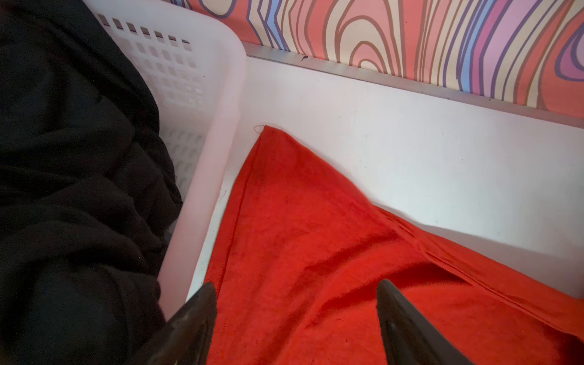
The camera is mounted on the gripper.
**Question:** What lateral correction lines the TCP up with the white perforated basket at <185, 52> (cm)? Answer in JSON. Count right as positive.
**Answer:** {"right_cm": -8.3}

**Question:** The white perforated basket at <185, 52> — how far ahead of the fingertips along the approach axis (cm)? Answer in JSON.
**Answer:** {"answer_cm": 12.8}

